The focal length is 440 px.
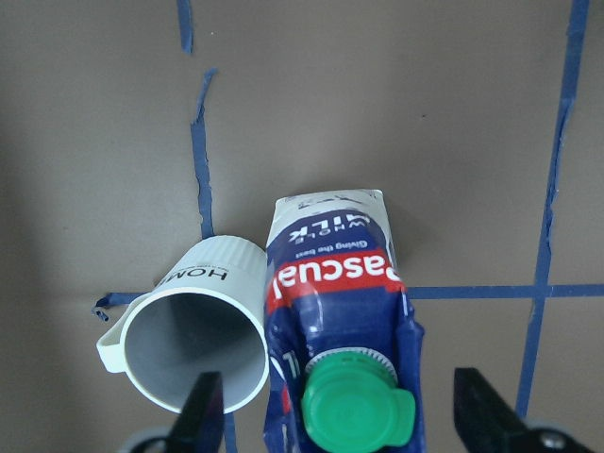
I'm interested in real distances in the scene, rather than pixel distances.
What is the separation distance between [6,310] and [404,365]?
32.1 centimetres

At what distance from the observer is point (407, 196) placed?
302mm

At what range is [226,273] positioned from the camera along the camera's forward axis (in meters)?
0.253

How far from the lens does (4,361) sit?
34.6cm

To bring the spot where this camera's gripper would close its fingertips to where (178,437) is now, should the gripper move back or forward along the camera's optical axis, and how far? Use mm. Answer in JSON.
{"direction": "back", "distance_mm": 50}

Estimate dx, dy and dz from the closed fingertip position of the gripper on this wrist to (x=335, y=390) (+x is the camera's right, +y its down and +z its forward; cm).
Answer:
(-0.2, -0.7, -2.4)

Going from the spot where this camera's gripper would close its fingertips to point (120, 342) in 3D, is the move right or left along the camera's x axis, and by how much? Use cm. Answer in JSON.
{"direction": "left", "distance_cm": 10.9}

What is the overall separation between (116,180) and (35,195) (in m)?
0.061

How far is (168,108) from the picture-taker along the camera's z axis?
0.949ft

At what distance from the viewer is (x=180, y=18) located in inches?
10.74

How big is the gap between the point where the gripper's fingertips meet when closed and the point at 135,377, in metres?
0.134

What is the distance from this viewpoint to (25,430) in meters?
0.362

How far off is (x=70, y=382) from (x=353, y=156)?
285 millimetres

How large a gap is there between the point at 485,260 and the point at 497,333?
0.204 ft

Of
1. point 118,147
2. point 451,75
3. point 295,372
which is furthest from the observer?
point 118,147

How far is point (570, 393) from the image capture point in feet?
1.131

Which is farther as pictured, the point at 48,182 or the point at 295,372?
the point at 48,182

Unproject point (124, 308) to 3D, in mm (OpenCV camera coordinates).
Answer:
(-136, 61, 332)

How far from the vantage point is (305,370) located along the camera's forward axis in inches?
6.08

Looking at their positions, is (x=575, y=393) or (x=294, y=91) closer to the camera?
(x=294, y=91)

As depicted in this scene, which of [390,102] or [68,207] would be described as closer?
[390,102]

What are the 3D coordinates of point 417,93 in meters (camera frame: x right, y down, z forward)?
(0.073, -0.086, 0.282)

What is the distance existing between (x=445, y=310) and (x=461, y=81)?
16.2cm

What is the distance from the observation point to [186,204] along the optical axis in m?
0.309

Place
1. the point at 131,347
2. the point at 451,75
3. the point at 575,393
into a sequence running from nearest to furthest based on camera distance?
the point at 131,347, the point at 451,75, the point at 575,393

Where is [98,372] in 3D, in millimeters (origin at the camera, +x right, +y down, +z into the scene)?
(-162, 114, 346)

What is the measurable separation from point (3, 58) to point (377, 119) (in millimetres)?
247
